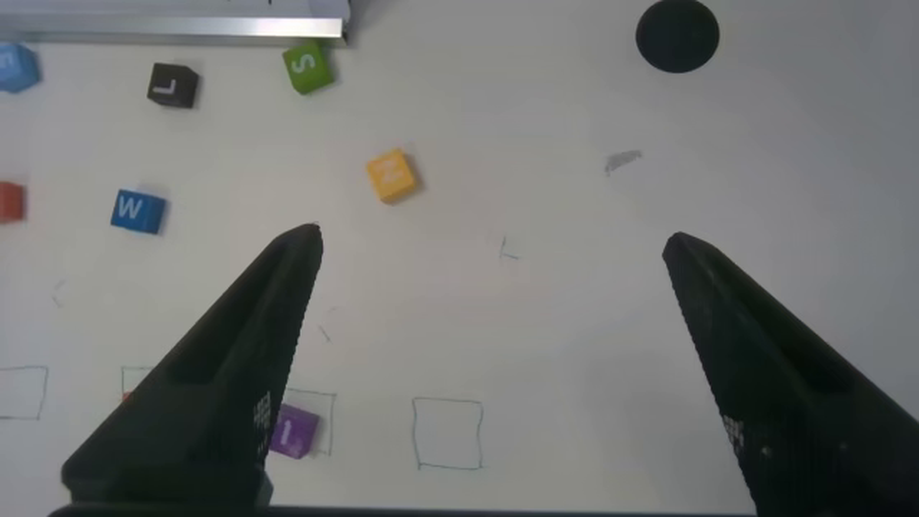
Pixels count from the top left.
Hauling the block at pixel <170, 92> over to the drawn square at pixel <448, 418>, which side of the block at pixel <170, 92> is the leading side, left or right?

right

Someone named the side of the drawn square that the block at pixel <170, 92> is on and got it right. Which side did they name, left or right?

left

